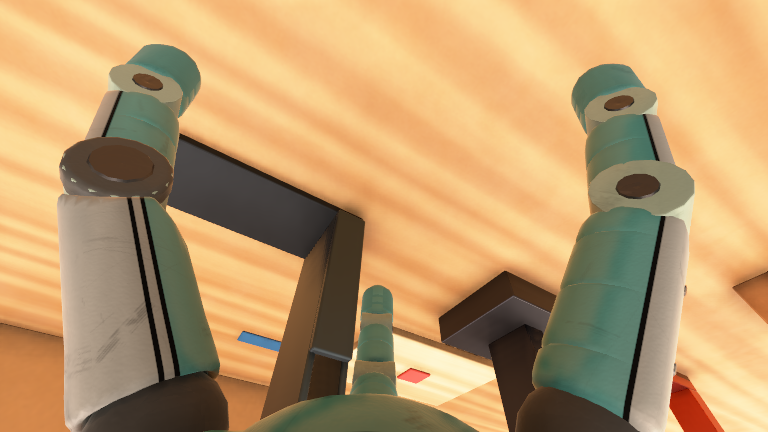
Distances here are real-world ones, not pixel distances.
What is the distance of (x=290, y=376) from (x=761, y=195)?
1.382 ft

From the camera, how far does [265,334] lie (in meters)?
0.459

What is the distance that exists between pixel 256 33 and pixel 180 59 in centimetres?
12.8

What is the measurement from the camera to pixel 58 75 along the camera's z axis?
22.4cm

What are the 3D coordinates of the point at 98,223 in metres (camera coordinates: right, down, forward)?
(-0.050, 0.001, 0.055)

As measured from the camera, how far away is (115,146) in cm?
6.6

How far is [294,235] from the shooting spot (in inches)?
12.34

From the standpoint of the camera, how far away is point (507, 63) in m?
0.213

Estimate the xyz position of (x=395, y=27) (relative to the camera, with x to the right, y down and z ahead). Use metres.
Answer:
(0.007, -0.120, 0.201)

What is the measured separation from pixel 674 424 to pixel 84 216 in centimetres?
102.3

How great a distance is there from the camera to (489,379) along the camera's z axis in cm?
51.8

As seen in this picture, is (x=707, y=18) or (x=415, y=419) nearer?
(x=415, y=419)

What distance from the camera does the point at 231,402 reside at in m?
0.536

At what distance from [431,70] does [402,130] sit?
48mm

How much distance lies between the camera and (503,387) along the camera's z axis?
1.148 feet

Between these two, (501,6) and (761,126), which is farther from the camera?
(761,126)

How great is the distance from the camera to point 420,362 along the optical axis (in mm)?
482

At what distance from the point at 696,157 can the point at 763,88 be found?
0.185ft

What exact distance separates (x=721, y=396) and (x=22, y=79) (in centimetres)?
103.3

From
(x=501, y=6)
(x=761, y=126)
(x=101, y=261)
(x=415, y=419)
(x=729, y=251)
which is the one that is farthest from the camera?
(x=729, y=251)

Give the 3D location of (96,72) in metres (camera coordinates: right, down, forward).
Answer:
(-0.203, -0.101, 0.222)

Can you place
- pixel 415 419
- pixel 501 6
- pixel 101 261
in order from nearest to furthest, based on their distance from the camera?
pixel 415 419
pixel 101 261
pixel 501 6

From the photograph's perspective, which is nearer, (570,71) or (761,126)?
(570,71)
